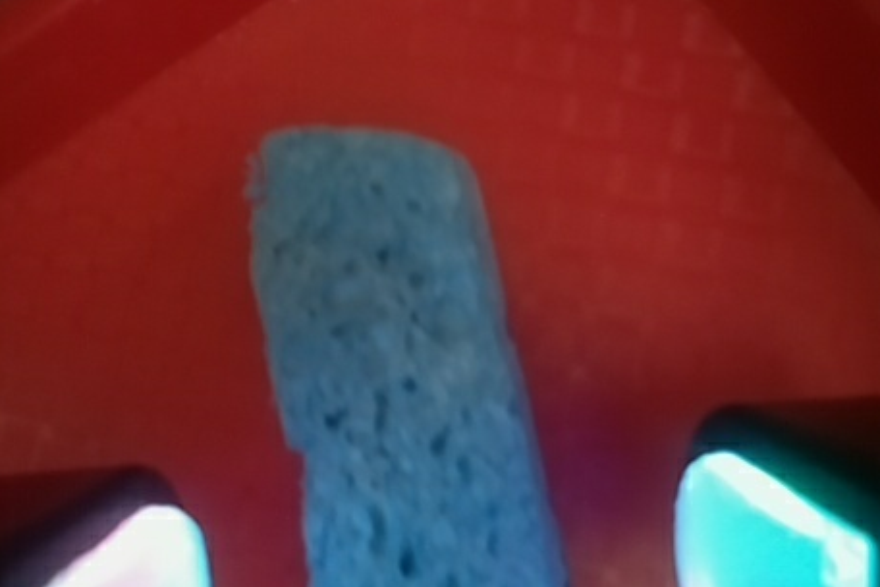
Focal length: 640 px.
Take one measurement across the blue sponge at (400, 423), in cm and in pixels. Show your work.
Actual span ≈ 2.8 cm
Edge pixels: (290, 441), (526, 403)
Span in the image = √((526 - 290)² + (441 - 403)²) = 239 px
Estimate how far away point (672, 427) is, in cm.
8.6
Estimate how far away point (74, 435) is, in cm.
9.1
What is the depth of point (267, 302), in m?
0.074
